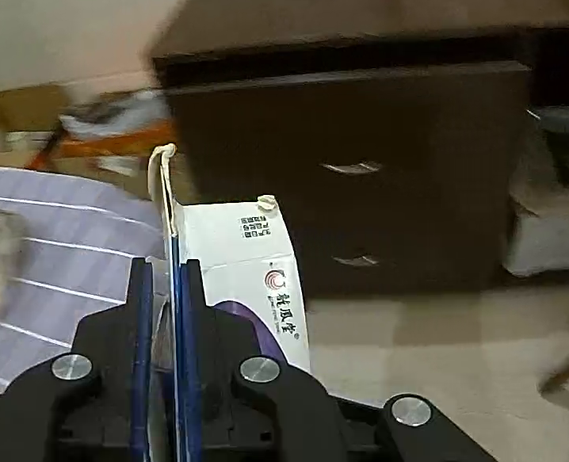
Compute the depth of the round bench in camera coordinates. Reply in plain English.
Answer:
The camera can't see the round bench from here.
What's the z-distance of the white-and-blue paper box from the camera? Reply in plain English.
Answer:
It's about 13.8 cm away.
